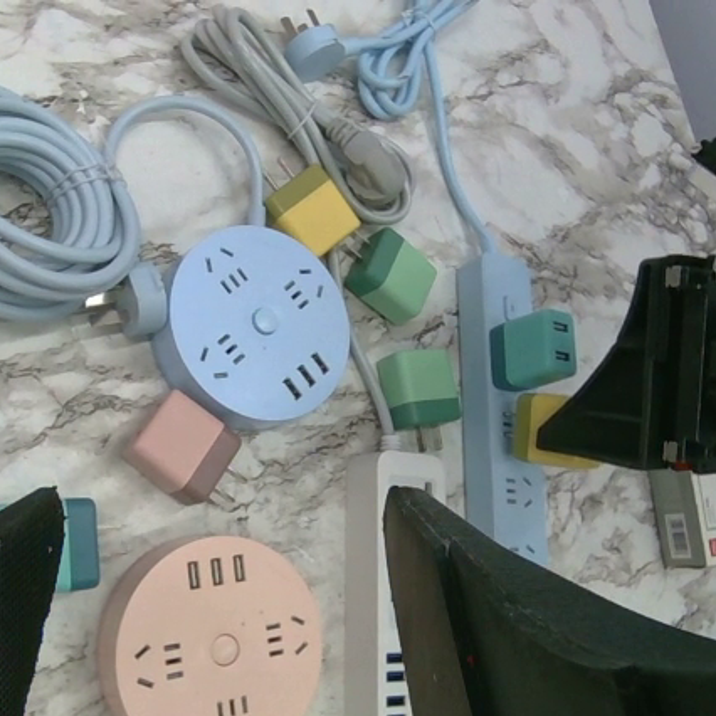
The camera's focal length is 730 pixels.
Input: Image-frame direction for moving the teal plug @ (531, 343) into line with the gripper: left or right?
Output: Left.
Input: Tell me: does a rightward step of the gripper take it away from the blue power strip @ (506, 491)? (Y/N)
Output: N.
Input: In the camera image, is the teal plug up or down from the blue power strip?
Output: Up.
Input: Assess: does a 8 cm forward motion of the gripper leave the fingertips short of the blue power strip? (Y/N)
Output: Y.
